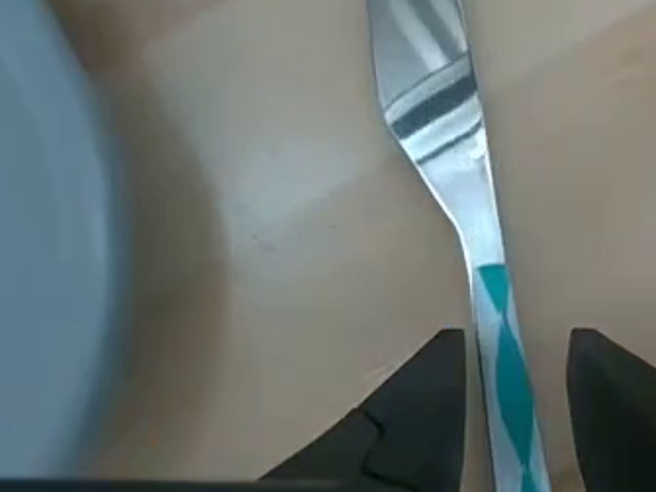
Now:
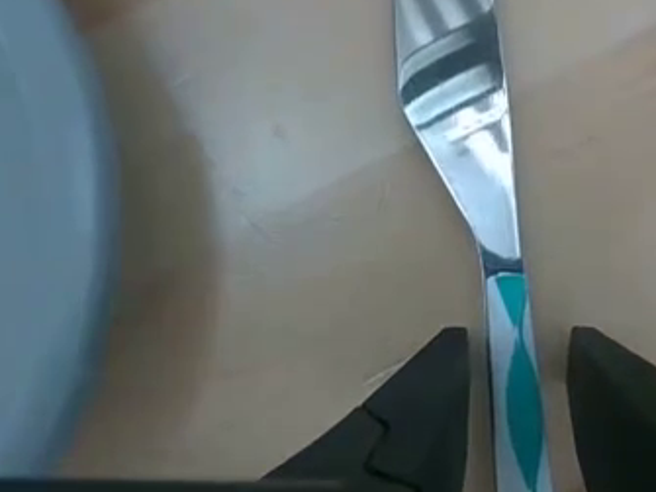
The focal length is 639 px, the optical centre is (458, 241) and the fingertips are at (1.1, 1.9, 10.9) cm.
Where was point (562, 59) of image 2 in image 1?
[531, 59]
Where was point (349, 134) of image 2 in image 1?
[337, 148]
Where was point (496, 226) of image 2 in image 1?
[480, 225]
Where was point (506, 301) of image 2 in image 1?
[489, 288]
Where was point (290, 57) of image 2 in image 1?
[279, 84]
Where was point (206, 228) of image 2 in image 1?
[213, 244]
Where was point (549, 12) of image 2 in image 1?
[515, 17]
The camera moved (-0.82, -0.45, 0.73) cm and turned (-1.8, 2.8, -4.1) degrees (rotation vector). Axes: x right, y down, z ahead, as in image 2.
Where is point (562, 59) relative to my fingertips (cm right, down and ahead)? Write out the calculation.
Match in image 1: (531, 59)
Lens distortion: small
Without the rotation = (531, 59) rotated by (1.8, -2.8, 4.1) degrees = (514, 43)
Parallax in x = 514 - 562 = -48 px
Pixels from centre = 514 - 458 = 56 px
Depth = (focal length * move right - pixels from centre * move ahead) / parallax = (639 * (-0.82) - 56 * 0.73) / (-48) = (-523.98 - 40.88) / (-48) = -564.86 / (-48) = 11.8 cm
Right of the camera = (x - centre x) * depth / focal length = (562 - 458) * 11.8 / 639 = 1.9 cm
Down from the camera = (y - centre y) * depth / focal length = (59 - 241) * 11.8 / 639 = -3.4 cm
From the fingertips = (right, down, depth) - fingertips = (1.9, -3.4, 11.8) - (1.1, 1.9, 10.9) = (0.8, -5.3, 0.9) cm
Is that point where the fingertips would close? no
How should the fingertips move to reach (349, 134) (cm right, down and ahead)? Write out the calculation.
Match in image 1: (337, 148)
Lens distortion: small
Without the rotation = (337, 148) rotated by (1.8, -2.8, 4.1) degrees = (311, 117)
Parallax in x = 311 - 349 = -38 px
Pixels from centre = 311 - 458 = -147 px
Depth = (focal length * move right - pixels from centre * move ahead) / parallax = (639 * (-0.82) - (-147) * 0.73) / (-38) = (-523.98 - (-107.31)) / (-38) = -416.67 / (-38) = 11.0 cm
Right of the camera = (x - centre x) * depth / focal length = (349 - 458) * 11.0 / 639 = -1.9 cm
Down from the camera = (y - centre y) * depth / focal length = (134 - 241) * 11.0 / 639 = -1.8 cm
From the fingertips = (right, down, depth) - fingertips = (-1.9, -1.8, 11.0) - (1.1, 1.9, 10.9) = (-3.0, -3.7, 0.1) cm
Is that point where the fingertips would close? no
